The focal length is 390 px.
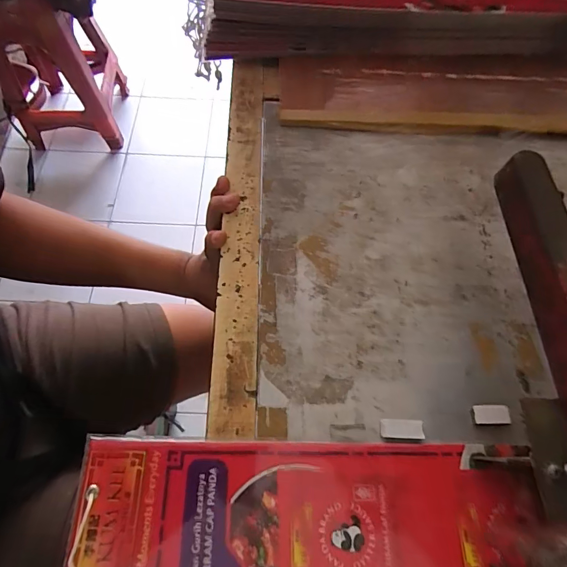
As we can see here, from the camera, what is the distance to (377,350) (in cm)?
31.4

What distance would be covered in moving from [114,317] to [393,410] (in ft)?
1.411

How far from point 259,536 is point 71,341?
387 millimetres

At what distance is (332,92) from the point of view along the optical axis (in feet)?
1.330

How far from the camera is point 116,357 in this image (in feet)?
1.752

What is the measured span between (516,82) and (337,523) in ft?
1.494

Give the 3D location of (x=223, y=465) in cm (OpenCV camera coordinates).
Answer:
(-4.1, 12.0, 27.4)

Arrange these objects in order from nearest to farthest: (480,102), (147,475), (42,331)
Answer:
(147,475) < (480,102) < (42,331)

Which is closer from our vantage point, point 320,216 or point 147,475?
point 147,475

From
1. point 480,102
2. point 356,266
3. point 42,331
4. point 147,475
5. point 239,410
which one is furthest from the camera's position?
point 42,331

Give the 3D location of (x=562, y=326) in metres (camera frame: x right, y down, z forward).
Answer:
(0.168, 0.024, 0.247)

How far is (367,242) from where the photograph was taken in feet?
1.144

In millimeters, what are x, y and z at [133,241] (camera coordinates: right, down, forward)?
(-182, -53, 463)

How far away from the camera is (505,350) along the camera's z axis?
12.62 inches

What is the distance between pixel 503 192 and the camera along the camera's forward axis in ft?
0.972

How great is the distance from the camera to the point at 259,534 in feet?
0.862

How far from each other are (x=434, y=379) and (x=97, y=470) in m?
0.245

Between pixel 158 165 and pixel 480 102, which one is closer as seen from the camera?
pixel 480 102

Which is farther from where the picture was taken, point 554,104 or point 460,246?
point 554,104

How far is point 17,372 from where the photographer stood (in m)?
0.475

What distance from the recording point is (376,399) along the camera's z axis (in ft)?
0.986

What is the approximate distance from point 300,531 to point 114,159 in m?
1.561

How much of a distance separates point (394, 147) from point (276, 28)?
178 mm
